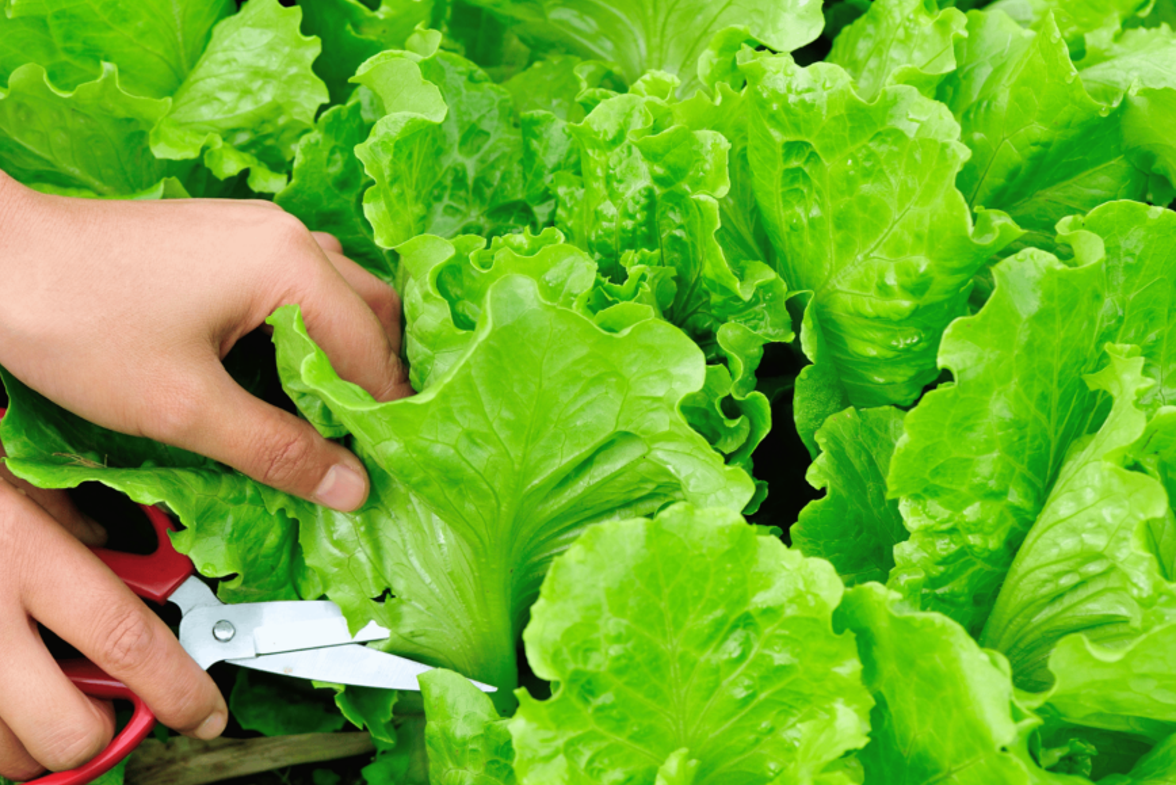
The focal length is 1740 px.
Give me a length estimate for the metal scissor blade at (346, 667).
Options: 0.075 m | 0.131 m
0.075 m
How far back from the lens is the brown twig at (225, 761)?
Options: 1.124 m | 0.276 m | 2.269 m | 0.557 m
0.557 m
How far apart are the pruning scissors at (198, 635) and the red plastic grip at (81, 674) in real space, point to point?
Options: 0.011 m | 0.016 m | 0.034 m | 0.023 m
0.034 m
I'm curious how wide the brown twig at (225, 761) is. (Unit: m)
0.012 m
